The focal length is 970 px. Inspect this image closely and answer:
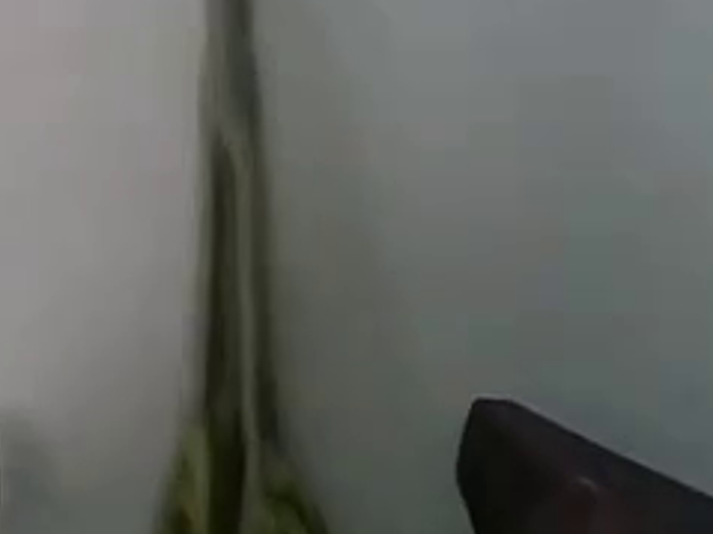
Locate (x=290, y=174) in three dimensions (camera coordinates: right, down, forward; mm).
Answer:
(-8, -11, 116)

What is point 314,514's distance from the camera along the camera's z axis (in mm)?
109

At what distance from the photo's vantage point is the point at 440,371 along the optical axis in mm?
114

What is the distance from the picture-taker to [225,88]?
0.383ft

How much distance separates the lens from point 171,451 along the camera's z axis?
0.109 m

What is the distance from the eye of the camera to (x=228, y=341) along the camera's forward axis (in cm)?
11.2

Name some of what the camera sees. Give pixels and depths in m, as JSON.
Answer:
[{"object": "green stem", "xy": [225, 341], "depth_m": 0.112}]

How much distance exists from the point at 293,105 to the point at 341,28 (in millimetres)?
11

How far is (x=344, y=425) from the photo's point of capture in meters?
0.112

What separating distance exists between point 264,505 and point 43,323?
33 mm

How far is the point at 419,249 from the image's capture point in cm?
11.6

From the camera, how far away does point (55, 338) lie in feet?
0.358

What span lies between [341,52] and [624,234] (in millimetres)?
39

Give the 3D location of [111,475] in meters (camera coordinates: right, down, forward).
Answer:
(-0.028, 0.024, 0.107)

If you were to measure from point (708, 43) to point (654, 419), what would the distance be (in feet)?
0.147
